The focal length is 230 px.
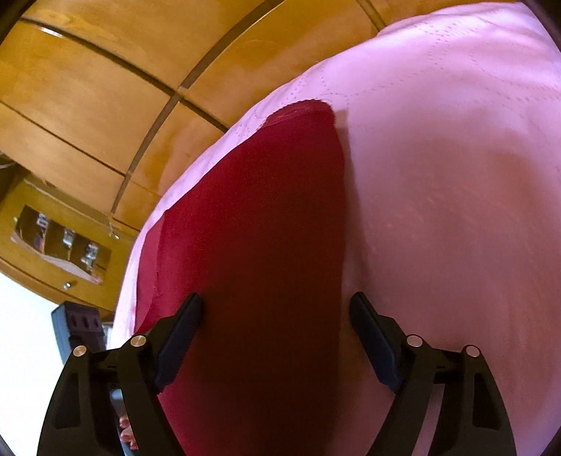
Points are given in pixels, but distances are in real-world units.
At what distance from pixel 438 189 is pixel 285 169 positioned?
0.096 meters

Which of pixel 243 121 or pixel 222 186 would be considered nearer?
pixel 222 186

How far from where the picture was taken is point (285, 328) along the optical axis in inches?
4.15

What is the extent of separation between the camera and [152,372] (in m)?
0.059

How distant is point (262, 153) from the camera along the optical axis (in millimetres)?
166

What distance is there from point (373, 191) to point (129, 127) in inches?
22.43

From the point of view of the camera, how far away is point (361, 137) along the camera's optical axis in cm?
15.3

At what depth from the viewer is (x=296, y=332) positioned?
104mm

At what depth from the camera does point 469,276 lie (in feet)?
0.245

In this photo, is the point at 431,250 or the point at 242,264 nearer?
the point at 431,250

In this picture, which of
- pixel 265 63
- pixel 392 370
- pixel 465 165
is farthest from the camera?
pixel 265 63

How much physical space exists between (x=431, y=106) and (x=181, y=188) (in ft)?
1.486

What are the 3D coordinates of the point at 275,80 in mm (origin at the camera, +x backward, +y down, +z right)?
(-361, -276, -9)

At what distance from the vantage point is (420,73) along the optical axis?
0.432 feet

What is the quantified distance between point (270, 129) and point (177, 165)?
0.475m

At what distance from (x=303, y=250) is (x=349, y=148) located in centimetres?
8.9

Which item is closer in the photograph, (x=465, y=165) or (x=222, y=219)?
(x=465, y=165)

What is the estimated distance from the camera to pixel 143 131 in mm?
447

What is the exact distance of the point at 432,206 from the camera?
99 millimetres

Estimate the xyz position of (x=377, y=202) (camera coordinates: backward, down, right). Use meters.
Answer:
(-0.125, -0.015, 0.057)

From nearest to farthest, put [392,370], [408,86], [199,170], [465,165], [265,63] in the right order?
[392,370] < [465,165] < [408,86] < [265,63] < [199,170]

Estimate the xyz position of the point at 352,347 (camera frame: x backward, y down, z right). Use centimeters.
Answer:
(-9.9, 6.0, 3.7)

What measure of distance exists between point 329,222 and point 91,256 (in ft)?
8.726
